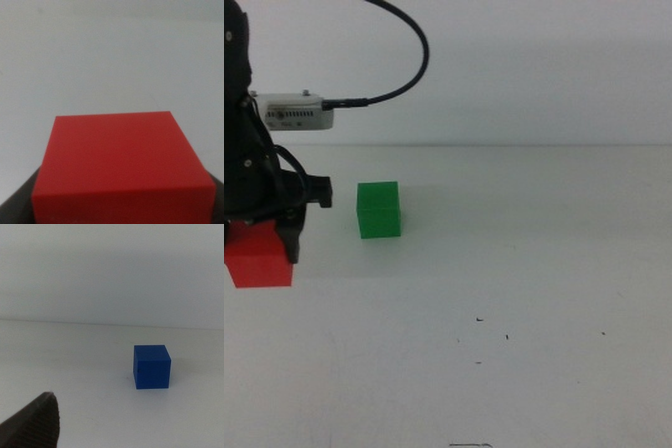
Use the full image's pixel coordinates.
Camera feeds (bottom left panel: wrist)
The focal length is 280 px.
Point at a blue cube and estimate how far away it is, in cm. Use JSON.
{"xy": [152, 366], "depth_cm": 41.4}
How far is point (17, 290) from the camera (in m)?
0.651
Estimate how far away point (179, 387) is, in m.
0.438
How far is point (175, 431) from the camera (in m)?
0.350
